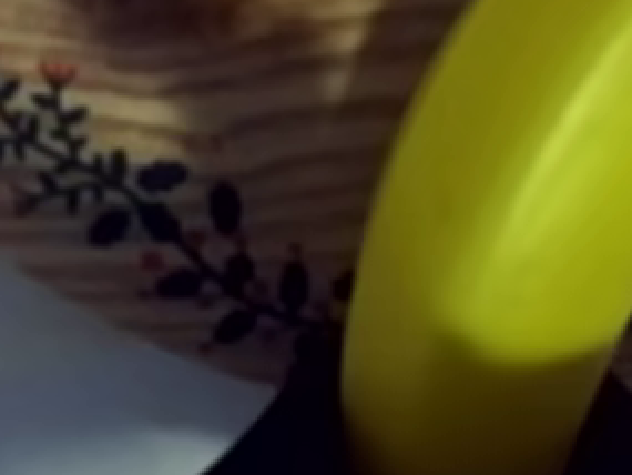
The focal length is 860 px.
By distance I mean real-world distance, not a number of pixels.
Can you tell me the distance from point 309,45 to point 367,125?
0.048ft

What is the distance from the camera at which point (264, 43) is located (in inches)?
4.67

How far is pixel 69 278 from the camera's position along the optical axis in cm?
13.7

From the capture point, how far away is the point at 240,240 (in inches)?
5.22

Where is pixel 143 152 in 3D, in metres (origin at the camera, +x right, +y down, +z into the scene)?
(-0.026, -0.013, 0.127)

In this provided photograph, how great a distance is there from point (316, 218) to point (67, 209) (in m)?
0.04

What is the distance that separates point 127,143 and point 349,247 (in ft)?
0.12

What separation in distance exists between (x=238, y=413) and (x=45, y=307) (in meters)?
0.04

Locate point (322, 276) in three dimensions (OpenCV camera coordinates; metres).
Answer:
(0.001, 0.006, 0.135)

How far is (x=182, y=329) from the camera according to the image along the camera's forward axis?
5.52 inches

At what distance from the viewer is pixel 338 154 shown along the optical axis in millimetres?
126

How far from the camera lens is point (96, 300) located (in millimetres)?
138

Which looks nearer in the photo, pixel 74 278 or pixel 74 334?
pixel 74 278

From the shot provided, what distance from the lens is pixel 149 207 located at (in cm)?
13.1

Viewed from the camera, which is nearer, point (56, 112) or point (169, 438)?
point (56, 112)

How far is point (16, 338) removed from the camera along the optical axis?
0.16 m

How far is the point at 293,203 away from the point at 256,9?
0.097 feet

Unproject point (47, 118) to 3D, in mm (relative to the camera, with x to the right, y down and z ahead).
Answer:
(-41, -17, 125)

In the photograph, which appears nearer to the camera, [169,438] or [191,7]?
[191,7]

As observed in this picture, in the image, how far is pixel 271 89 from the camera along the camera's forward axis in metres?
0.12
